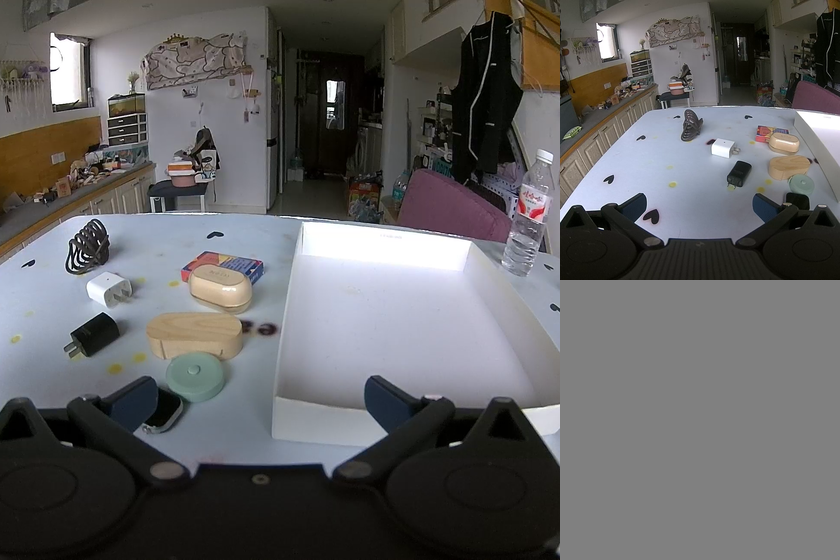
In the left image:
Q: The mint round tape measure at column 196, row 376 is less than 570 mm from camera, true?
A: Yes.
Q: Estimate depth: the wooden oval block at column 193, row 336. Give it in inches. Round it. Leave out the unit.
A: 11
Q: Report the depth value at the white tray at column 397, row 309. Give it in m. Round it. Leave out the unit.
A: 0.34
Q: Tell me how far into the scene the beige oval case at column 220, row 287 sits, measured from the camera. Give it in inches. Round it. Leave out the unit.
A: 12
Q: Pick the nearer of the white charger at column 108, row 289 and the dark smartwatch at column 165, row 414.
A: dark smartwatch
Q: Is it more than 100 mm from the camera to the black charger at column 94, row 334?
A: Yes.
